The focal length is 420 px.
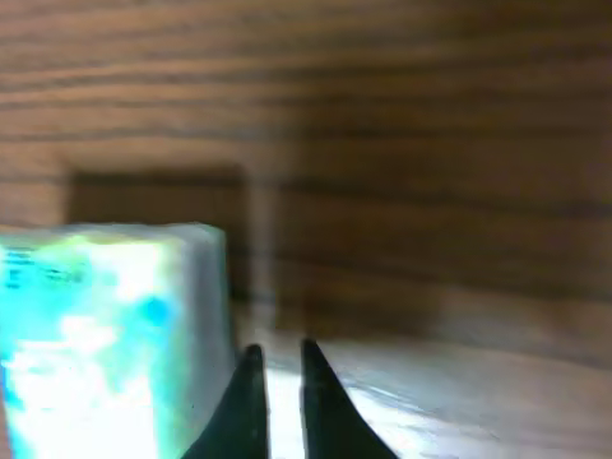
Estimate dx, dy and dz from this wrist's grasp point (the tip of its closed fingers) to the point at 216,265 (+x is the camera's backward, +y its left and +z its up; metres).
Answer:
(-0.004, 0.014, 0.026)

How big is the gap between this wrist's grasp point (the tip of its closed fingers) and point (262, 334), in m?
0.017

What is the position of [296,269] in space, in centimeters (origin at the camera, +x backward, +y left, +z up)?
(-10.5, 0.3, -1.0)

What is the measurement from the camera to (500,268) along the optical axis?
0.320 ft

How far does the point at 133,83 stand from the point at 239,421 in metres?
0.087

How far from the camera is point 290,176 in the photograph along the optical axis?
0.334 ft

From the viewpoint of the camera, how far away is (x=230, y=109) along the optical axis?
0.333 feet

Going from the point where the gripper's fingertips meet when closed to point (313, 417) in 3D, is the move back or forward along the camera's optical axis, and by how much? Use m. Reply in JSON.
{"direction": "back", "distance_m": 0.028}

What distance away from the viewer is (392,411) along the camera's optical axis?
10.7 centimetres

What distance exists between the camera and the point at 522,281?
9.7 cm

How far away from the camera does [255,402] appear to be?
0.071 m

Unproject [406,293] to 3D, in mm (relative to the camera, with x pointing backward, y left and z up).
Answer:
(-102, -24, -16)

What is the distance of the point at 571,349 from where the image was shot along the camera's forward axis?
98 mm

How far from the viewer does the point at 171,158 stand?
106 millimetres

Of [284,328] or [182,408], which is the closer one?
[182,408]

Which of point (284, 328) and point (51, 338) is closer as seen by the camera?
point (51, 338)

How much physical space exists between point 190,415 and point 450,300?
6.5 cm

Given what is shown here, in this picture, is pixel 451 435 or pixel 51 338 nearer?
pixel 51 338

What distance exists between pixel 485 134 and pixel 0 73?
0.129m

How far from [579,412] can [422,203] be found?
60mm

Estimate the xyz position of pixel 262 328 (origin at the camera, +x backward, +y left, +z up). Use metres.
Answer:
(-0.109, 0.012, -0.026)

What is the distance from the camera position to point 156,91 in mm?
104

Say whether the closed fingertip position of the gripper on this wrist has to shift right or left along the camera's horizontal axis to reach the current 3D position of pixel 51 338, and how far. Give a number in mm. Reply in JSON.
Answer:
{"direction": "left", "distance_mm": 45}

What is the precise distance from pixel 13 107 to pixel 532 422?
0.523 ft
